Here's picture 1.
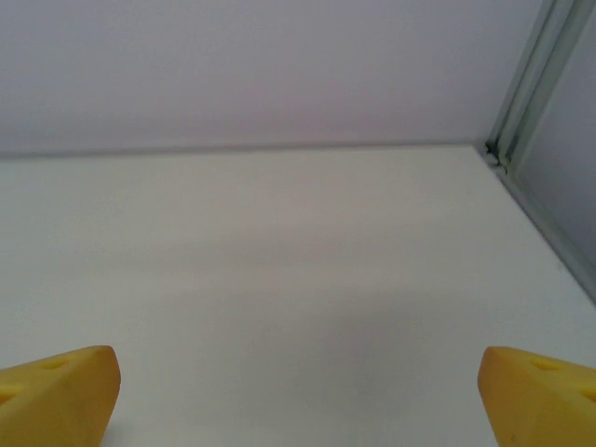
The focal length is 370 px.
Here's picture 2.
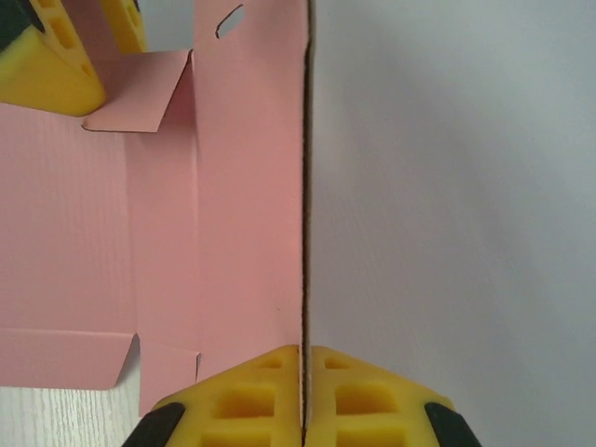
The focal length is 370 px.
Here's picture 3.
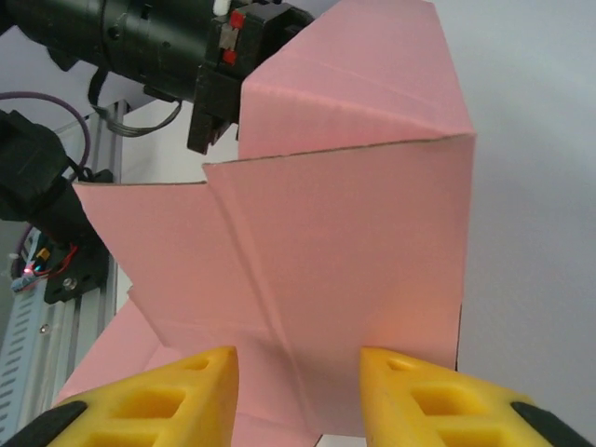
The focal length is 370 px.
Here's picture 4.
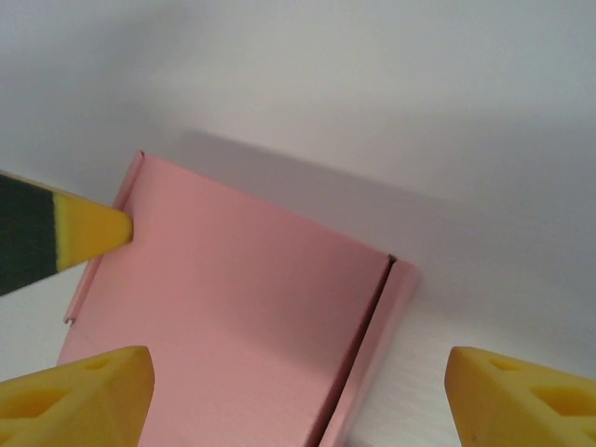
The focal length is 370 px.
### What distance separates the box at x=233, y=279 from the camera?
168 millimetres

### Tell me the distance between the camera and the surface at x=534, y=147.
142 millimetres

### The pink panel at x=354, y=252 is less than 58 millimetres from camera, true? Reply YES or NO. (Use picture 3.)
NO

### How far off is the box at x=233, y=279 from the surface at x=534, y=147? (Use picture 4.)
137 millimetres

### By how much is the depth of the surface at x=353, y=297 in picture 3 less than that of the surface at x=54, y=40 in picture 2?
38 millimetres

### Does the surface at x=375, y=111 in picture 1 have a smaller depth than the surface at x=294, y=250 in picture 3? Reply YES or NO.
NO

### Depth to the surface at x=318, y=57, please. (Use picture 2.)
288 millimetres

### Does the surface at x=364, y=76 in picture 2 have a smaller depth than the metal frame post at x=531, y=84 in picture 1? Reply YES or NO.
YES

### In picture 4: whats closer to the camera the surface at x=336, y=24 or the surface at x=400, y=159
the surface at x=400, y=159

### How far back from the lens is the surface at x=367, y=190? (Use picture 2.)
253 millimetres

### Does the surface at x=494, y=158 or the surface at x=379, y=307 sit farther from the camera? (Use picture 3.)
the surface at x=494, y=158

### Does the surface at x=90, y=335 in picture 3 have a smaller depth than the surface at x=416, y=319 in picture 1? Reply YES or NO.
NO

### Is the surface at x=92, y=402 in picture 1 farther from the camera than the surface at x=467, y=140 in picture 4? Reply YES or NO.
NO

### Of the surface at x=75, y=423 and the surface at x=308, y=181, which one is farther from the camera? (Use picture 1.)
the surface at x=308, y=181

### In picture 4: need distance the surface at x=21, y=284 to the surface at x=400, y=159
173 millimetres

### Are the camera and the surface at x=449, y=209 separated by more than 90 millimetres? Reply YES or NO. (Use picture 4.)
YES

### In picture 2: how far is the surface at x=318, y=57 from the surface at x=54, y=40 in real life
204 millimetres

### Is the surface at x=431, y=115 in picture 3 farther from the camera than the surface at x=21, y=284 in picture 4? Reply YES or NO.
NO

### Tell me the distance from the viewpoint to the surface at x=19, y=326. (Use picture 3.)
375 millimetres

